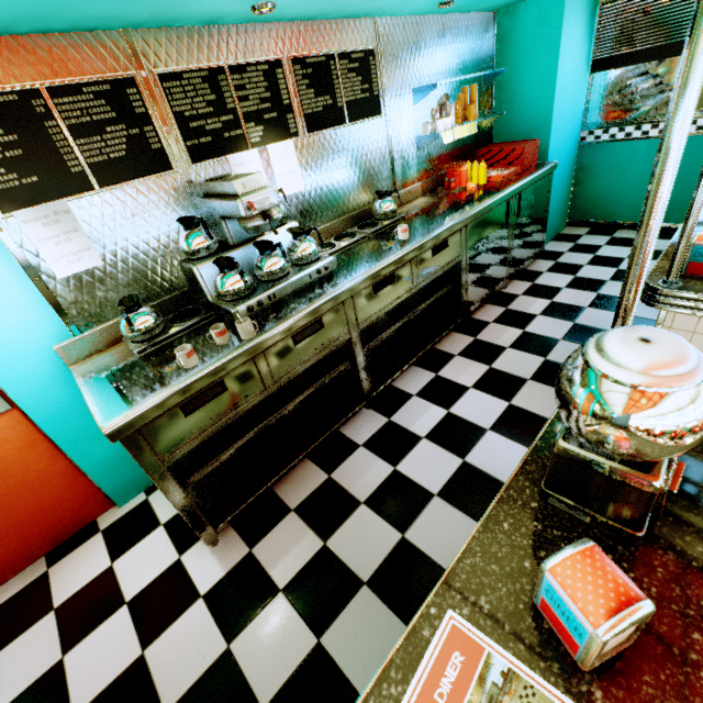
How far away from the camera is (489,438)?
2504mm

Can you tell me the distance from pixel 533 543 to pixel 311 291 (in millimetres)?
1865

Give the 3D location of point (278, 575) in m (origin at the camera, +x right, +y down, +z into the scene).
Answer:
(-0.42, 1.29, 2.02)

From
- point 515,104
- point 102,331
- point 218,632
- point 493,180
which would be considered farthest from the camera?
point 515,104

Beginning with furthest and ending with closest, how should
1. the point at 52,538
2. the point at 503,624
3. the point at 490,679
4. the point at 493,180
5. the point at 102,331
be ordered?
the point at 493,180 → the point at 52,538 → the point at 102,331 → the point at 503,624 → the point at 490,679

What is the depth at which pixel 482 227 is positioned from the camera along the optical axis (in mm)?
3363

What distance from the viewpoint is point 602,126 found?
4504 mm

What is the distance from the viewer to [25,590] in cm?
224

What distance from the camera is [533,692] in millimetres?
650

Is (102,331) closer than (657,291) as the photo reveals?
No

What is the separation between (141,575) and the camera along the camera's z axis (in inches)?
85.7

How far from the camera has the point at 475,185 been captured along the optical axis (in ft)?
11.8

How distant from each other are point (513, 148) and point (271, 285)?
3387mm

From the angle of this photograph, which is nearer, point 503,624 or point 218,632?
point 503,624

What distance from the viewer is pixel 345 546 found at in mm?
2080

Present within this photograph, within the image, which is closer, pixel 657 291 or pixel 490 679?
pixel 490 679

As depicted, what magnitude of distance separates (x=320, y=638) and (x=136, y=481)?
179cm

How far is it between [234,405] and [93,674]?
4.93 feet

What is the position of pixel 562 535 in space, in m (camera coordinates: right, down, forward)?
(0.51, 0.45, 0.86)

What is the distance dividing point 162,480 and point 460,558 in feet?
5.25

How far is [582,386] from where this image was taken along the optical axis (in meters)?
0.70

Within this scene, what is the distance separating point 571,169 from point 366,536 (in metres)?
5.43

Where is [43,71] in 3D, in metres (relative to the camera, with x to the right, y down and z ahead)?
(-1.50, -1.36, 1.71)
